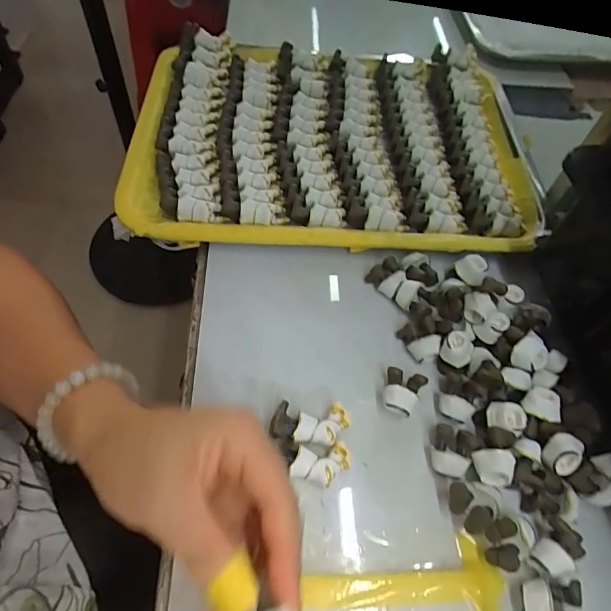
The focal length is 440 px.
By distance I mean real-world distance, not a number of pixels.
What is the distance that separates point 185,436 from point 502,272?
0.897ft

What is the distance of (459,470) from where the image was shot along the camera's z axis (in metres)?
0.255

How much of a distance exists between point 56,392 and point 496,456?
0.237 meters

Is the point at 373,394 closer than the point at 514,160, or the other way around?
the point at 373,394

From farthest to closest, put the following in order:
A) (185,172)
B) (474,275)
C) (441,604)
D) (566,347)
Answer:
1. (185,172)
2. (474,275)
3. (566,347)
4. (441,604)

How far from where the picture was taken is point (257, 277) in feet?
1.098

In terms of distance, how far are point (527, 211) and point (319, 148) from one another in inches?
7.24

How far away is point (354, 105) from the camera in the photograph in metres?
0.423

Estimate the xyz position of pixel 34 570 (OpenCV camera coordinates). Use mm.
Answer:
(-159, 156, 258)

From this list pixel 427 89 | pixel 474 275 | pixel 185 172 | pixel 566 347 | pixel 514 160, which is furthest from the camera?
pixel 427 89

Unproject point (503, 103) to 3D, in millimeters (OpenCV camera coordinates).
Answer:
(207, -210, 456)

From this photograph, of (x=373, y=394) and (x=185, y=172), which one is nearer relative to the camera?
(x=373, y=394)

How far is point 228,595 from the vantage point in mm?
161

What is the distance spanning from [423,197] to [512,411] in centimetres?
18.3

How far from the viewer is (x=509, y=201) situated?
0.364m

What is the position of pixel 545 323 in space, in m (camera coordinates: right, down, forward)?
(0.171, 0.013, 0.312)

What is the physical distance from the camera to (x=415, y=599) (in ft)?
0.747

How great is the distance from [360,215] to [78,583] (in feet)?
0.999

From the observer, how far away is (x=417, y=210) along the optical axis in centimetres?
34.6

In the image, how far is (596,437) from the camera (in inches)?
10.34

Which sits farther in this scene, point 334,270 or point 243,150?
point 243,150

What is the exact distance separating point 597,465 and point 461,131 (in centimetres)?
28.9

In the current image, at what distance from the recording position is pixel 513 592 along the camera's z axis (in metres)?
0.235
